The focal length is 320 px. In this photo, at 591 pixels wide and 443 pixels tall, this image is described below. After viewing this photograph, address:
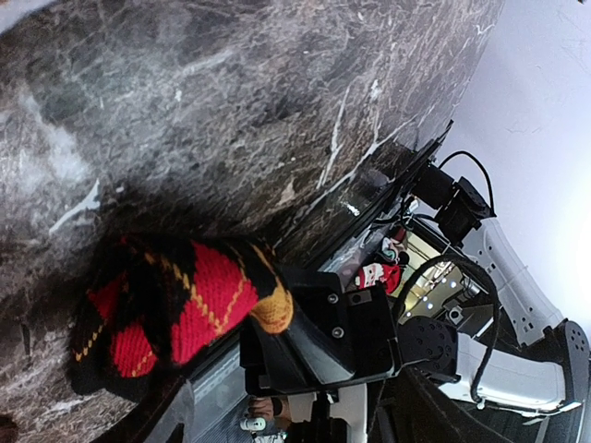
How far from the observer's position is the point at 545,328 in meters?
0.313

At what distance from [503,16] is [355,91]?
54.2 cm

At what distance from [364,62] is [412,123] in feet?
0.598

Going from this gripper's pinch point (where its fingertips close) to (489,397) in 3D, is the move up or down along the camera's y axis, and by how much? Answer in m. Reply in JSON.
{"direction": "down", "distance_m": 0.131}

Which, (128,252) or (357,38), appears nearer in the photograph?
(128,252)

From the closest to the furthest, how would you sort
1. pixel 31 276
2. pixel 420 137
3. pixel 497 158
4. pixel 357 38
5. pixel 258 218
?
pixel 31 276 < pixel 357 38 < pixel 258 218 < pixel 420 137 < pixel 497 158

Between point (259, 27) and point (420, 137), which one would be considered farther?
point (420, 137)

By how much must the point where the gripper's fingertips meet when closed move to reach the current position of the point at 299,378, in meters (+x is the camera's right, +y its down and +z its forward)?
(0.004, 0.033, 0.069)

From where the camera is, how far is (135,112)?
0.065m

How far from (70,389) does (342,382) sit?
0.139m

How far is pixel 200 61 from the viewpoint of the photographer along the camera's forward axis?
0.070 meters

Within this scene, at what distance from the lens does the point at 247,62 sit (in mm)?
82

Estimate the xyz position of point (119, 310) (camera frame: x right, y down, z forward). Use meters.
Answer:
(-0.053, 0.028, 0.088)

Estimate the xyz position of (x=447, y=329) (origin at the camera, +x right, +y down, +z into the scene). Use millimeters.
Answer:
(161, 108, 279)

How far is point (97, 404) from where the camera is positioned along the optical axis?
132 millimetres

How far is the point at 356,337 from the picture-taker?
0.576ft

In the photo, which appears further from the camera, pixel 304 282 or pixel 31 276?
pixel 304 282

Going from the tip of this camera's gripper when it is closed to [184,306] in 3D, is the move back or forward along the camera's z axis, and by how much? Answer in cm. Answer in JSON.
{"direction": "back", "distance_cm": 1.8}

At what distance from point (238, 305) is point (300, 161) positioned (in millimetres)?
83

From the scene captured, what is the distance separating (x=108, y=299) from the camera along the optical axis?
0.283ft

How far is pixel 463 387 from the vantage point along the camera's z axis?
25.5 centimetres

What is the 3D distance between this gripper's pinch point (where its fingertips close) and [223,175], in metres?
0.077

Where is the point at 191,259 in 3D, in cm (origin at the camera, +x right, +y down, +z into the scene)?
(-2.5, 1.0, 8.1)

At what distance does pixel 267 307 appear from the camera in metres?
0.104

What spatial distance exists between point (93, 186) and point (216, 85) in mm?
42

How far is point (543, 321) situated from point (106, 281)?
47.8cm

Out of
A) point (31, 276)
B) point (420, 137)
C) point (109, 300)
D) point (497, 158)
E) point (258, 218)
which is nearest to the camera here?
point (31, 276)
